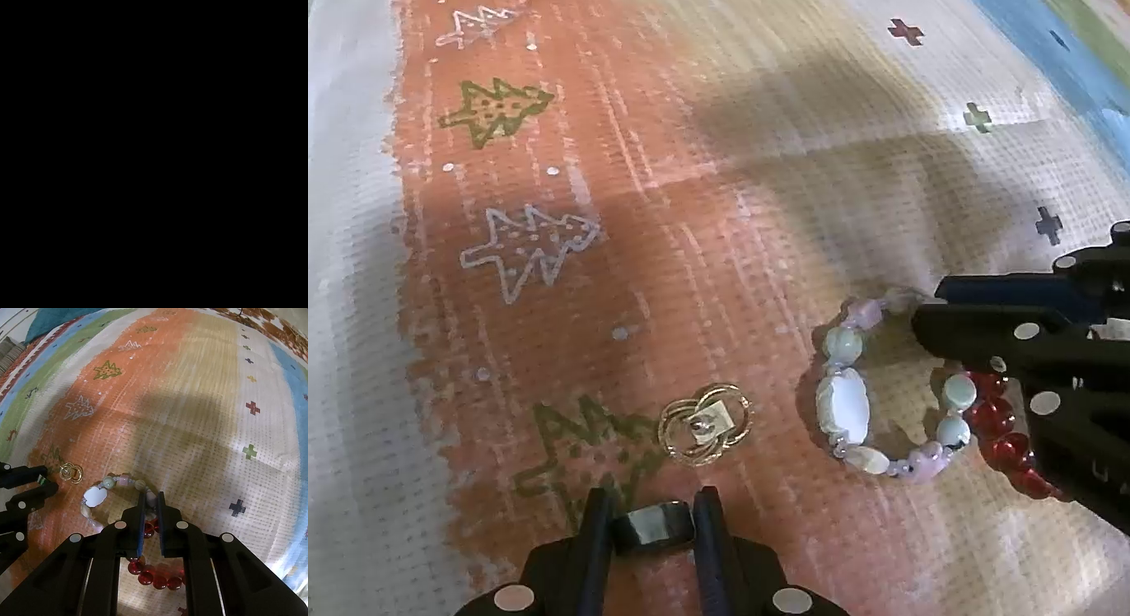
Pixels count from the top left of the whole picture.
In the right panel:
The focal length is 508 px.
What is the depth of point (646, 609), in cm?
11.4
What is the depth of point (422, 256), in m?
0.143
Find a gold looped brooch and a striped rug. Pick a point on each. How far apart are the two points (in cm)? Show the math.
Gold looped brooch: at (707, 425), depth: about 12.9 cm
Striped rug: at (512, 112), depth: about 16.1 cm
Offset across the image: about 12.7 cm
Depth offset = 16.1 - 12.9 = 3.2 cm
Straight-line distance = sqrt(offset across the image^2 + depth offset^2) = sqrt(12.7^2 + 3.2^2) = 13.1 cm
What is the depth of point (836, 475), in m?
0.125
